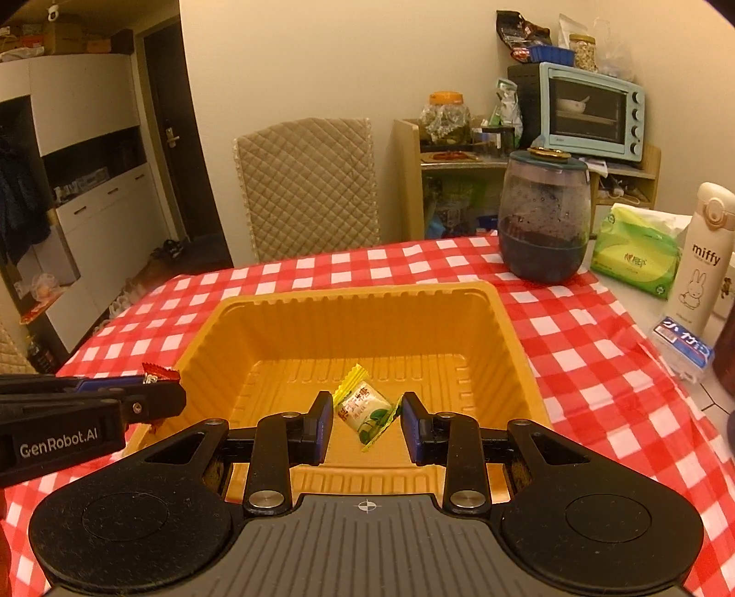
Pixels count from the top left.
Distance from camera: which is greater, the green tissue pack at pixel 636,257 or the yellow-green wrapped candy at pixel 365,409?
The green tissue pack
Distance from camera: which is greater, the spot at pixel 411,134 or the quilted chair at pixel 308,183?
The quilted chair at pixel 308,183
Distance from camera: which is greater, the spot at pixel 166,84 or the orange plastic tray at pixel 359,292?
The spot at pixel 166,84
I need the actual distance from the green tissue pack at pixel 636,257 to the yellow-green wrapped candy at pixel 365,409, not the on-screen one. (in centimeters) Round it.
46 centimeters
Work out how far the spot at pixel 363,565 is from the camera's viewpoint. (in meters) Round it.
0.04 meters
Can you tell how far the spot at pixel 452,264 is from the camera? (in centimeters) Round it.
47 centimeters
